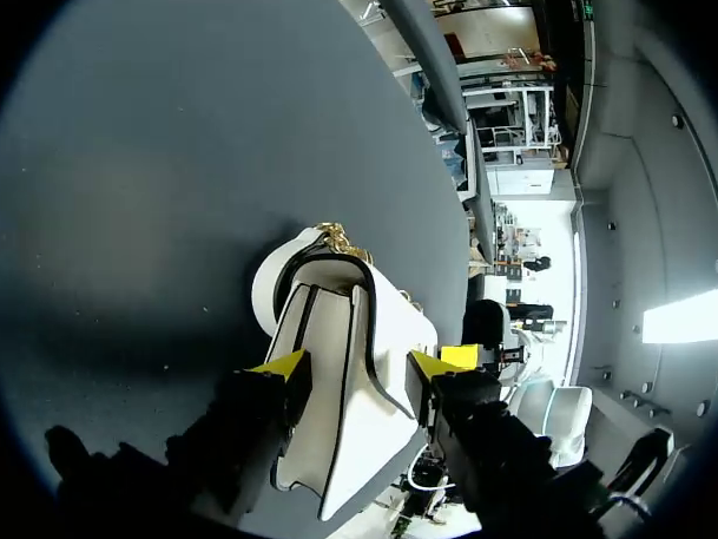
Quick check: how far is the point at <347, 58> from the bag at pixel <333, 385>? (in m)

0.297

Quick check: how far is the point at <509, 126> from the point at <171, 398>? (in m)

4.397

Quick check: how far is the point at <255, 204> from the point at <507, 360>? (in m)

0.312

Quick check: how far is the point at <182, 327> from the point at <379, 204>? (in m)

0.218

